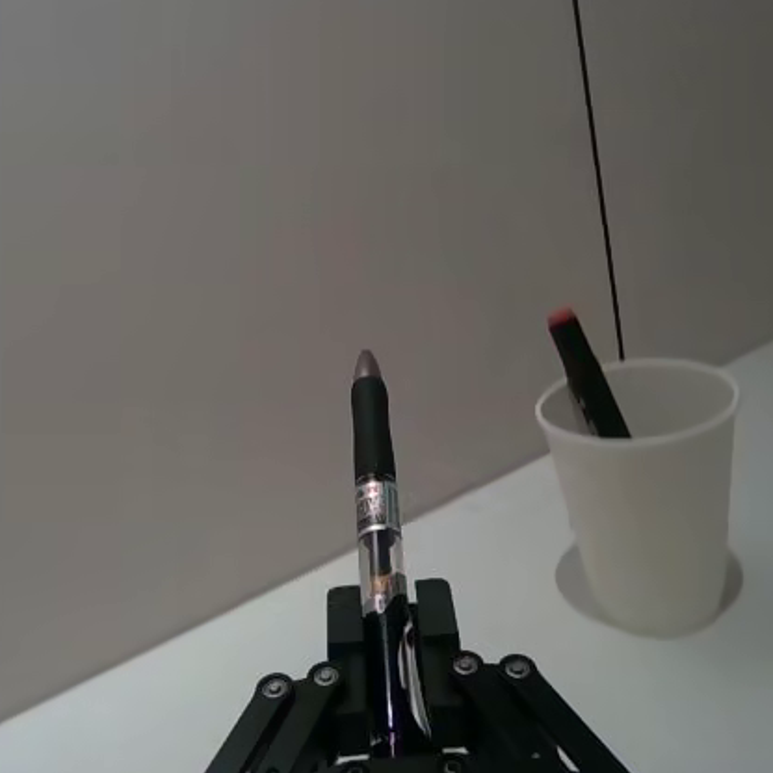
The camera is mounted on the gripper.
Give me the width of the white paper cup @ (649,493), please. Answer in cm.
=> 7.2
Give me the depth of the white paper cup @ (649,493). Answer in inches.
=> 12.2
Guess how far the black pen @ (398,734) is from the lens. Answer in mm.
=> 144
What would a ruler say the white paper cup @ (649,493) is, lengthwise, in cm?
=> 13.2
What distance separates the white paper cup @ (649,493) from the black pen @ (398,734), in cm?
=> 20.2
